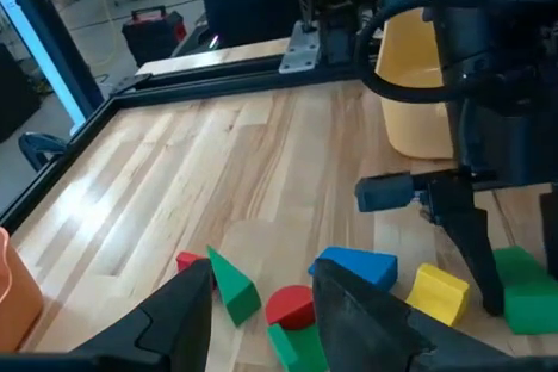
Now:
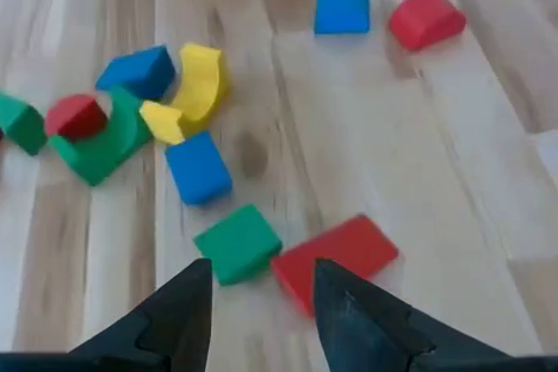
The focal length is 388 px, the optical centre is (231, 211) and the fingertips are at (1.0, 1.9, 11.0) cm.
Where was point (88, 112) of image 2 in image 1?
[309, 309]
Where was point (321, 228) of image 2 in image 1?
out of view
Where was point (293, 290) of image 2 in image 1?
out of view
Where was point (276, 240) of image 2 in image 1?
out of view
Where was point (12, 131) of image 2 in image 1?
[231, 304]
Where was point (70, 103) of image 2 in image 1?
[291, 296]
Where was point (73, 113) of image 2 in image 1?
[294, 308]
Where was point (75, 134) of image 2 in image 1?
[291, 326]
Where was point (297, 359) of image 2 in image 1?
out of view
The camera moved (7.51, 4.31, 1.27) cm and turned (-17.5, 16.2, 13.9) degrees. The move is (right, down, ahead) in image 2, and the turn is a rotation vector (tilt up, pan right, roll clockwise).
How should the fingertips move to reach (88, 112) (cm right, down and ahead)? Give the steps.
Match in image 1: (309, 309)
Lens distortion: small
Corrected for the turn = (309, 309) rotated by (17.5, -16.2, -13.9) degrees = (204, 181)
Parallax in x = 204 - 88 = 116 px
Pixels from centre = 204 - 231 = -27 px
Depth = (focal length * move right - pixels from centre * move ahead) / parallax = (388 * 7.51 - (-27) * 1.27) / 116 = (2913.88 - (-34.29)) / 116 = 2948.17 / 116 = 25.4 cm
Right of the camera = (x - centre x) * depth / focal length = (88 - 231) * 25.4 / 388 = -9.4 cm
Down from the camera = (y - centre y) * depth / focal length = (112 - 211) * 25.4 / 388 = -6.5 cm
From the fingertips = (right, down, depth) - fingertips = (-9.4, -6.5, 25.4) - (1.0, 1.9, 11.0) = (-10.4, -8.4, 14.4) cm
Between the fingers? no
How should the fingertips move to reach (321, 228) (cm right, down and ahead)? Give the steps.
Match in image 1: out of view, so can't triangulate
Estimated depth ≈ 21.4 cm
Right of the camera = (x - centre x) * depth / focal length = (321 - 231) * 21.4 / 388 = 5.0 cm
Down from the camera = (y - centre y) * depth / focal length = (228 - 211) * 21.4 / 388 = 0.9 cm
From the fingertips = (right, down, depth) - fingertips = (5.0, 0.9, 21.4) - (1.0, 1.9, 11.0) = (4.0, -1.0, 10.4) cm
Between the fingers? no
